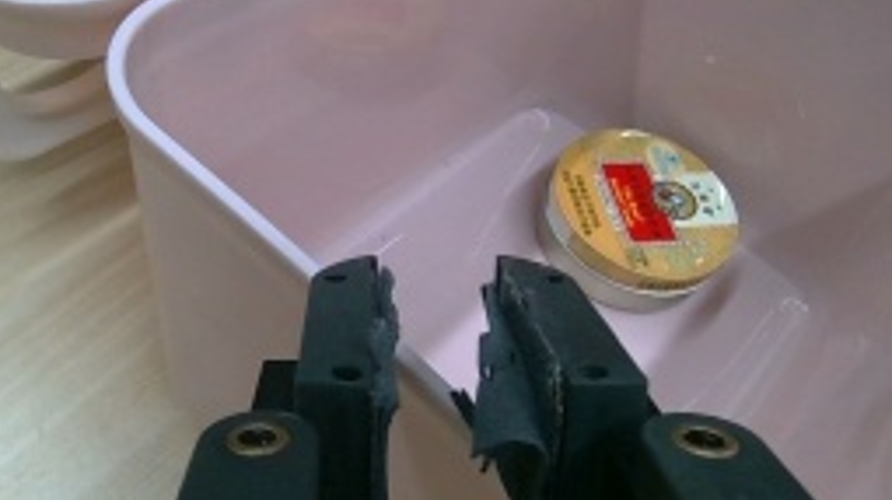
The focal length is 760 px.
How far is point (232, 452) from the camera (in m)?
0.069
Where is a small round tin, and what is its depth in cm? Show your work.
Location: (638, 222)
Edge pixels: (565, 151), (699, 284)
Size in pixels = sqrt((699 - 565)**2 + (284 - 151)**2) = 189 px
Physical size ~ 6.7 cm
Distance = focal length * physical size / size in pixels = 760 * 6.7 / 189 = 26.9 cm
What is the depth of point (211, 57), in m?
0.163
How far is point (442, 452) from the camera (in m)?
0.105
